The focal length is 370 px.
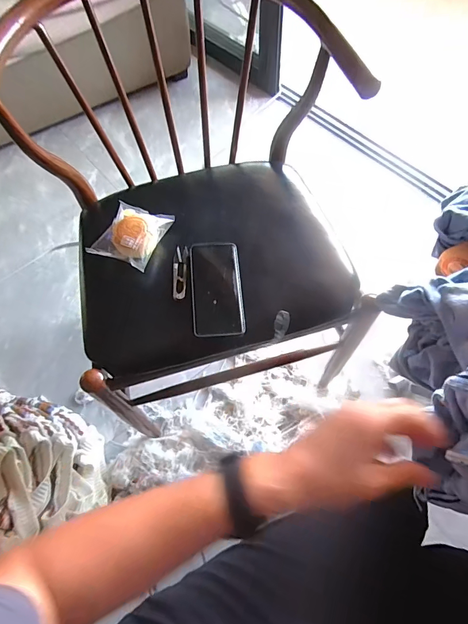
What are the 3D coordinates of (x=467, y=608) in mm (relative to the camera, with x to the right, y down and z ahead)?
(274, 347, 437)

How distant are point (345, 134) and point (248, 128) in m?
0.442

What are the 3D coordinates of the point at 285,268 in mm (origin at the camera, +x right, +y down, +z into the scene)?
(82, -70, 595)

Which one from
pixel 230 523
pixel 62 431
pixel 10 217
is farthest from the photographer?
pixel 10 217

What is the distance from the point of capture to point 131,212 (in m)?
0.601

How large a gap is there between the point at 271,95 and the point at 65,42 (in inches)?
37.67

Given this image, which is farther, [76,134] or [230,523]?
[76,134]

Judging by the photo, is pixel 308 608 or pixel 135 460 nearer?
pixel 308 608

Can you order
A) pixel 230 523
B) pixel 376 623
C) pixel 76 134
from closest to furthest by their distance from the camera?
pixel 230 523 → pixel 376 623 → pixel 76 134

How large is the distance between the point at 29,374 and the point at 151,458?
1.363ft

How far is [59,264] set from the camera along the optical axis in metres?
1.146

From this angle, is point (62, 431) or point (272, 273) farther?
point (62, 431)

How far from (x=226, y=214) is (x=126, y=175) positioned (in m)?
0.214

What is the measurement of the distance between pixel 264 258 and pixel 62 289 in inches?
27.72

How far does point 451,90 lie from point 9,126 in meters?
1.645

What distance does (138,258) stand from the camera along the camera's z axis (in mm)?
582

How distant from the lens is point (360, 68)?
1.559 feet

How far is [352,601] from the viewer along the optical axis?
0.476 meters

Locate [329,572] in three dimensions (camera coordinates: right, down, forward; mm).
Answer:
(127, 347, 496)

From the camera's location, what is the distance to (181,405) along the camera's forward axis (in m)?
0.921

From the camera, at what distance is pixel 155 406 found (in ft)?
2.996

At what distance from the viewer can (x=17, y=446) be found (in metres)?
0.752

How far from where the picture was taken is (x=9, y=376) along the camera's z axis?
3.191 feet
